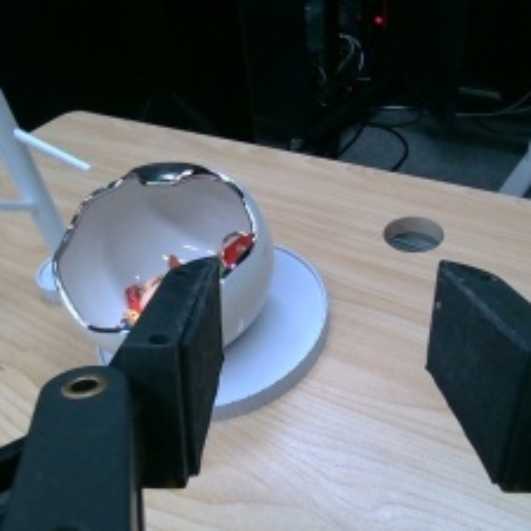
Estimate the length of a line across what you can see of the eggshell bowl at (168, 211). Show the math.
Physical size: about 13.8 cm
Opposite edges: (52, 264), (273, 247)
Apparent size = sqrt((273 - 52)^2 + (264 - 247)^2) = 222 px
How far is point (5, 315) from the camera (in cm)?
41.9
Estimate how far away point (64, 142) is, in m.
0.647
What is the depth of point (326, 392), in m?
0.326
